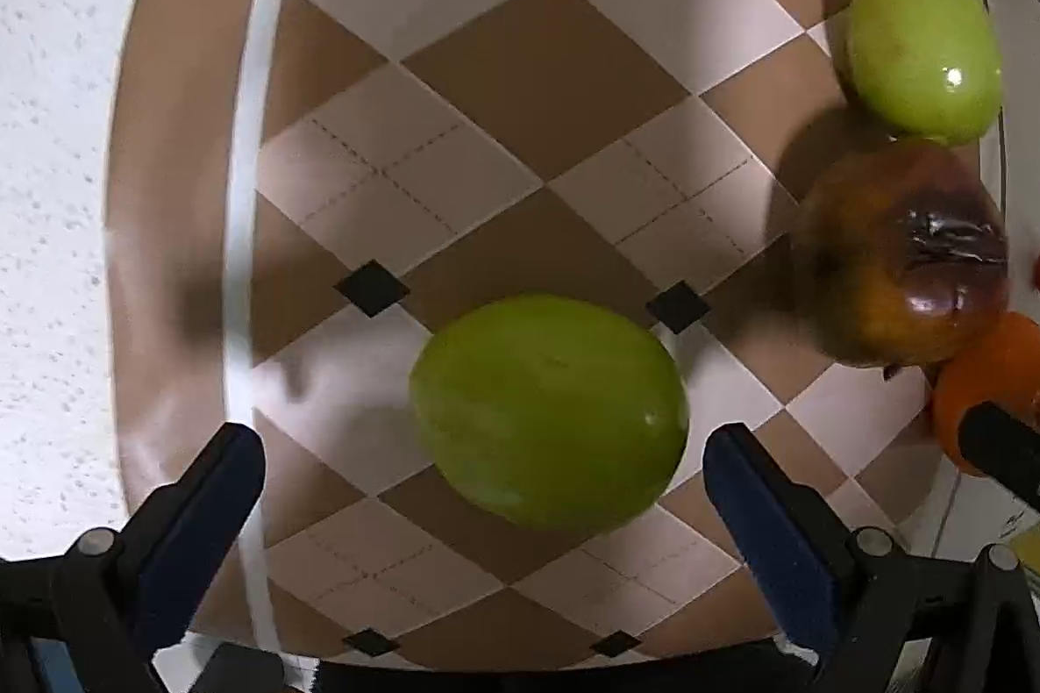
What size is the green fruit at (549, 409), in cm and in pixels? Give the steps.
Actual size ≈ 4.7 cm
Opposite edges: (500, 514), (597, 307)
Size in the image = √((597 − 500)² + (514 − 307)²) = 229 px
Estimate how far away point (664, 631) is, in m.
0.154
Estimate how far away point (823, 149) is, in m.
0.143
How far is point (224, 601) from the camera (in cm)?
14.5
